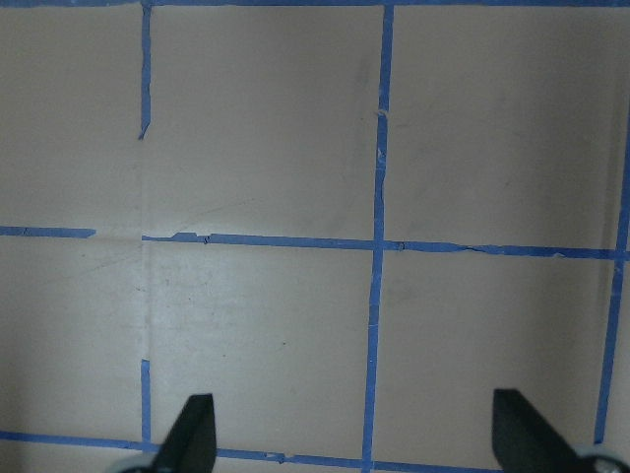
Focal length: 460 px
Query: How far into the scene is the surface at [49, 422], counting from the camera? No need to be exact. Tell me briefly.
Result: Looks like 52 cm.
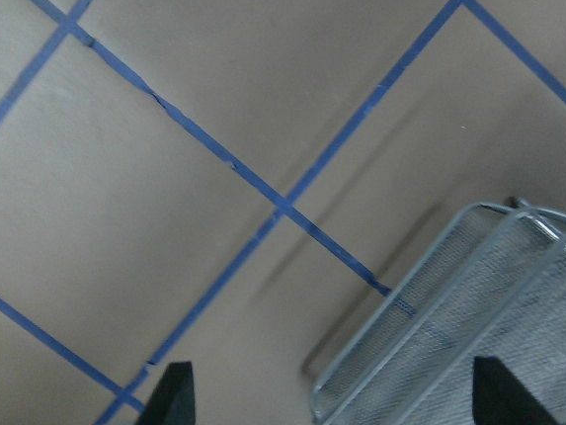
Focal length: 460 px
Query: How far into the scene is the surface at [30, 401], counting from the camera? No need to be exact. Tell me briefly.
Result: Looks like 45 cm.
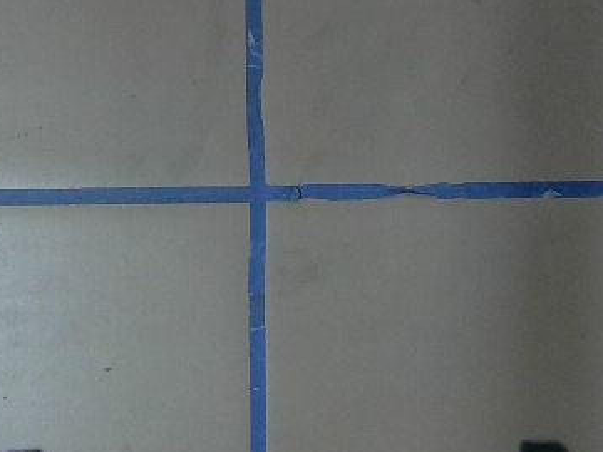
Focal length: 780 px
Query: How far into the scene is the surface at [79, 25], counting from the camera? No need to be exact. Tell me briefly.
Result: Looks like 45 cm.
